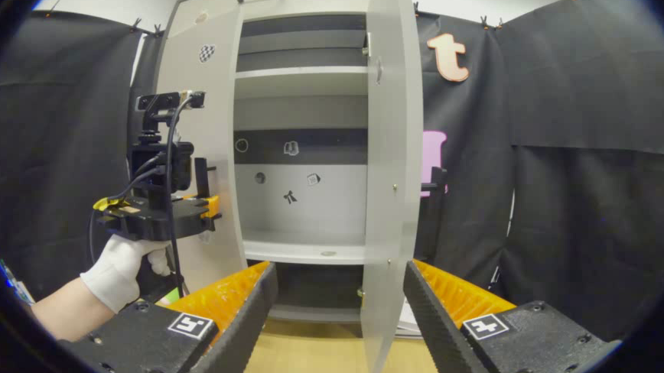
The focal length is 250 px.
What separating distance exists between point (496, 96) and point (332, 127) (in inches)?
14.02

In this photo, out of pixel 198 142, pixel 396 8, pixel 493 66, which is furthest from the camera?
pixel 493 66

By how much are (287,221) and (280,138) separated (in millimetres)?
200

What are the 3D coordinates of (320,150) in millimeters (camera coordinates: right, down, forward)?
(-24, -81, 477)

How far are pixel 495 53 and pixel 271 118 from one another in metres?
0.52

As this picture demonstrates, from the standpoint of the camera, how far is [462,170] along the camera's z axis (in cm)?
44.3

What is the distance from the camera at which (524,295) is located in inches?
16.57

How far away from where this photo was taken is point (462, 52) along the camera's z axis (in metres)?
0.37

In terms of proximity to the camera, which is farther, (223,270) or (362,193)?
(362,193)

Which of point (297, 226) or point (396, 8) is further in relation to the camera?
point (297, 226)

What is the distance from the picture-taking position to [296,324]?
463mm

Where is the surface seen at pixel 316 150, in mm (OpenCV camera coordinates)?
(-31, -80, 478)

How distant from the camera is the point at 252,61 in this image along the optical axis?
16.85 inches

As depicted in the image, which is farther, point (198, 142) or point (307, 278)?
point (307, 278)

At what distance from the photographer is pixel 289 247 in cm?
41.2

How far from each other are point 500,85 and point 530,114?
9.8 cm

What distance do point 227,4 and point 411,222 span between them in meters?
0.44

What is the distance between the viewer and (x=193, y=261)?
29.2 centimetres

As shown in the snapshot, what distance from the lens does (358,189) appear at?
0.49 metres

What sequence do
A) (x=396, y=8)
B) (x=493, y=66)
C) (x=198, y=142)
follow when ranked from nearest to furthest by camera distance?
(x=396, y=8) < (x=198, y=142) < (x=493, y=66)

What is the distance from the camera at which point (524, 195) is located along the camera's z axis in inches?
16.12

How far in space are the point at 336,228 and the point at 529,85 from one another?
529 mm

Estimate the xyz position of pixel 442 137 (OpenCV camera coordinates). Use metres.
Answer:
(0.211, -0.104, 0.423)
